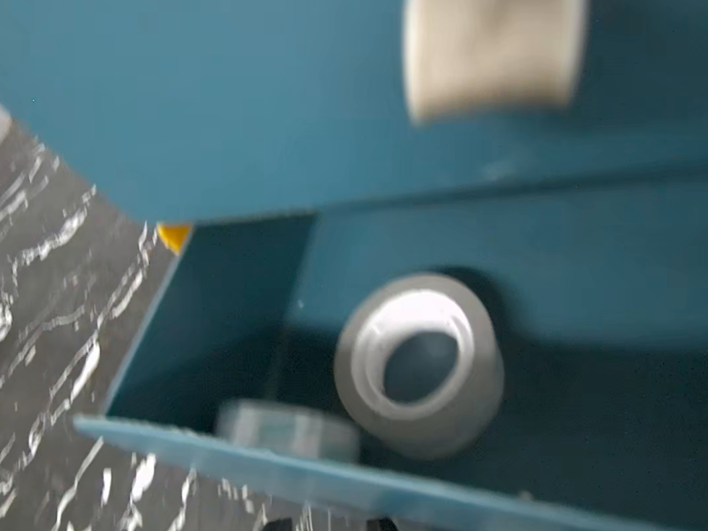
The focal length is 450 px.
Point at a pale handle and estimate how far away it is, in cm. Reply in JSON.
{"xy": [493, 12], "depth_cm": 3.8}
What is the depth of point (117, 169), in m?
0.091
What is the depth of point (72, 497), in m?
0.188
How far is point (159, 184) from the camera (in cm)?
9.2
